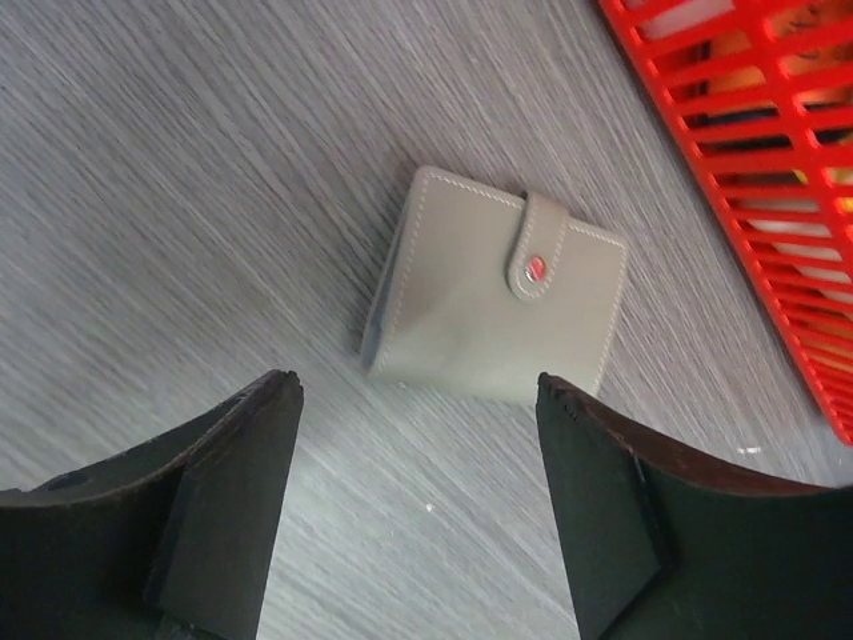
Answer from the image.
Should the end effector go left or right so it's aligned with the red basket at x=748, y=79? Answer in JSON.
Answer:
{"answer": "right"}
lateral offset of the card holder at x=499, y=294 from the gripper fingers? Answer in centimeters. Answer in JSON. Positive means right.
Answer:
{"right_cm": 3}
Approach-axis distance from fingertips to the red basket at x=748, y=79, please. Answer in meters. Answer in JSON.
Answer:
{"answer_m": 0.10}
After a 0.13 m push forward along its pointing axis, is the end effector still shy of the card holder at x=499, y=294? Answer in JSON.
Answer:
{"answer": false}
